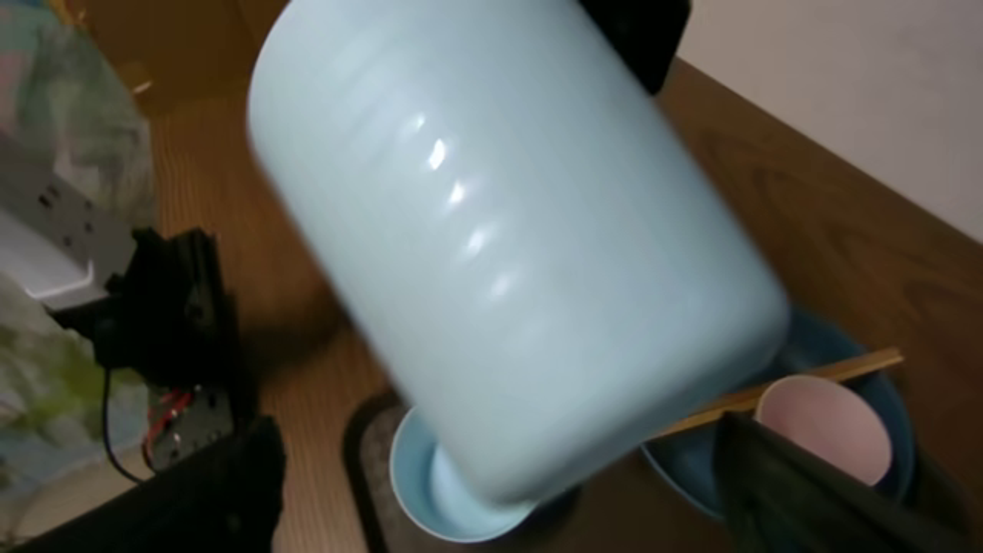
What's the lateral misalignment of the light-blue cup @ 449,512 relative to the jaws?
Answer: Probably 3.0 cm to the left.
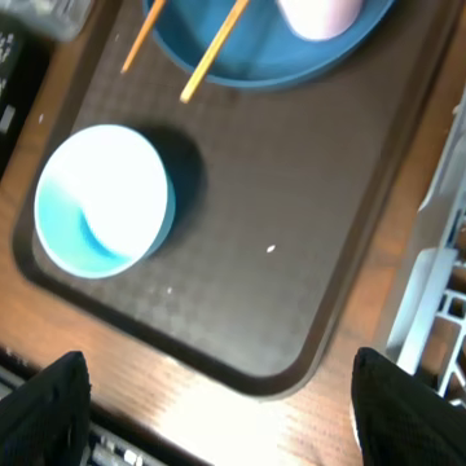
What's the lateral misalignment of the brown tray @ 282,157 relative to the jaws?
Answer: Probably 5.6 cm to the right.
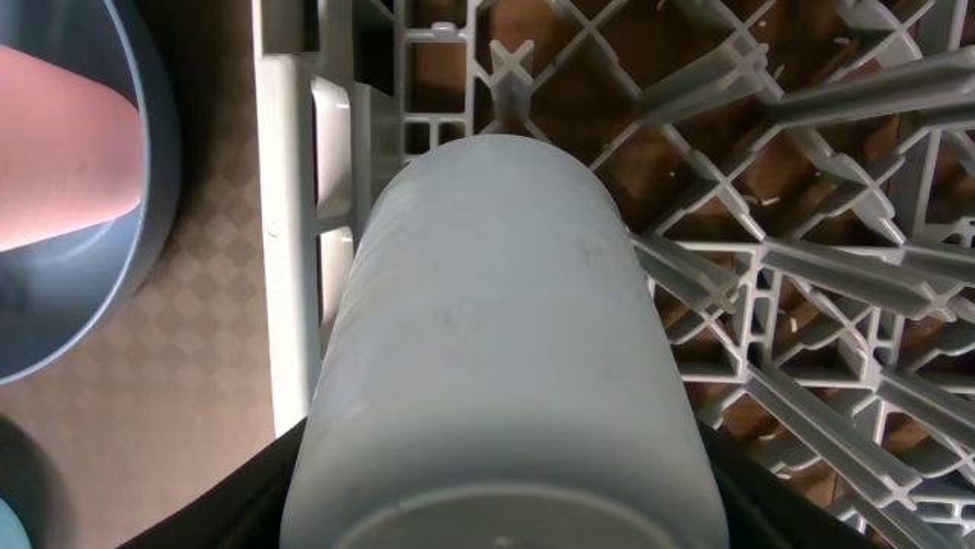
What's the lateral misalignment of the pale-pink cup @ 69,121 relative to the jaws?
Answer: Probably 13.4 cm to the left.
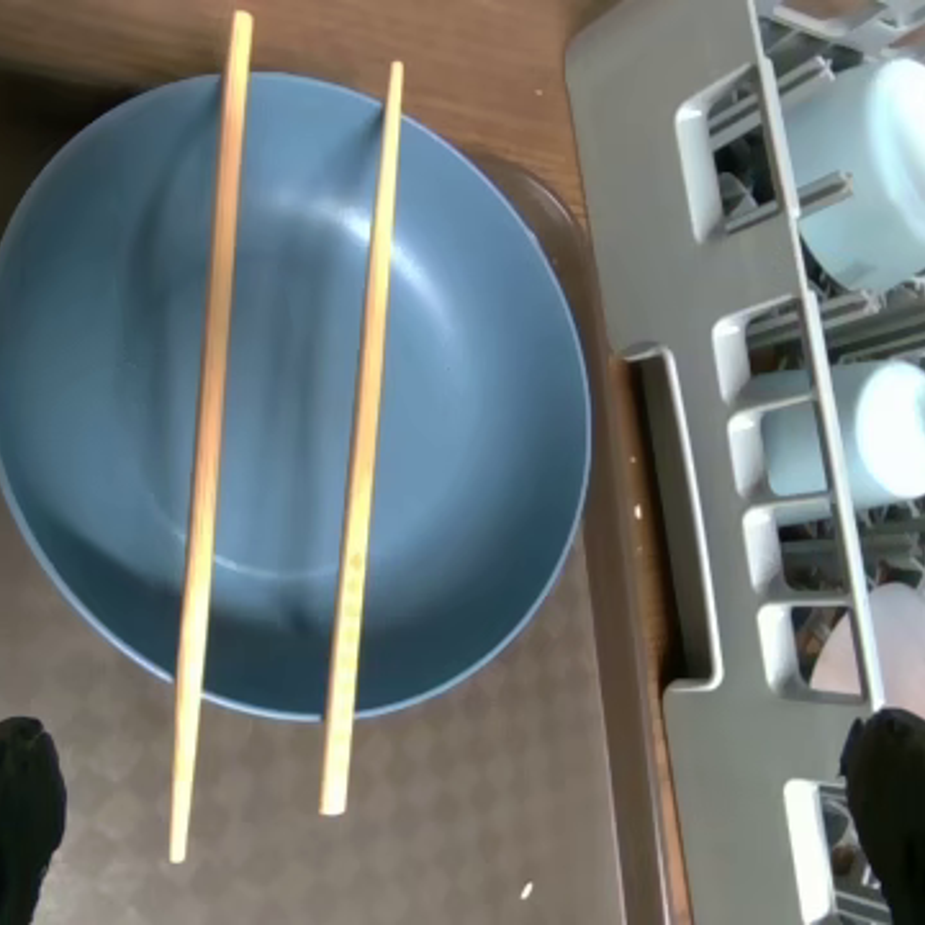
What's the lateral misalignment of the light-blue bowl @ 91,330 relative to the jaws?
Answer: Probably 11.0 cm to the left.
